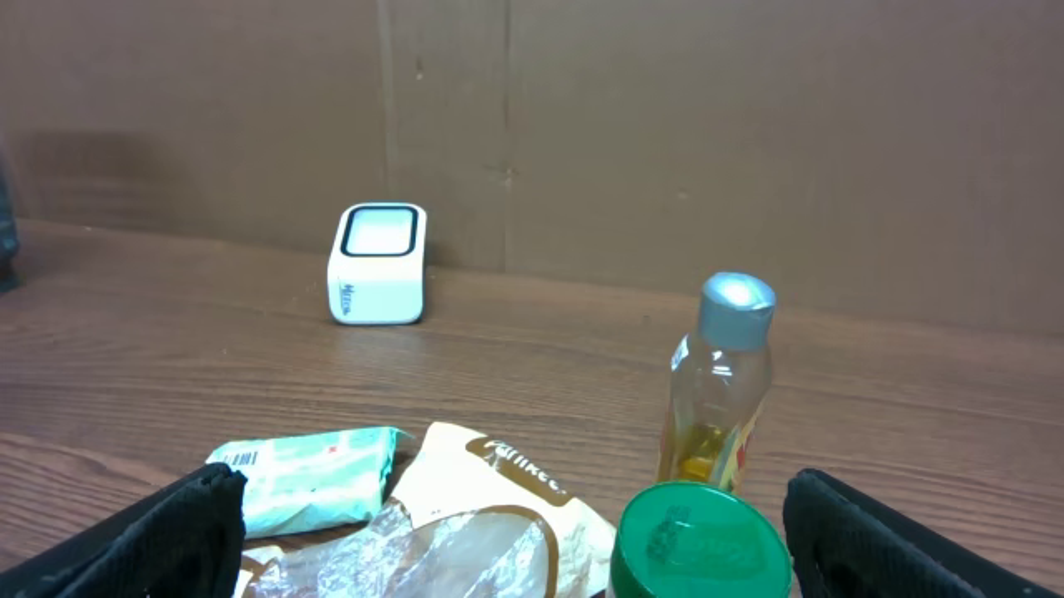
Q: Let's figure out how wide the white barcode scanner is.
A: 89 mm
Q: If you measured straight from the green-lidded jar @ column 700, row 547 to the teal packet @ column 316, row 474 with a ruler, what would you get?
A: 216 mm
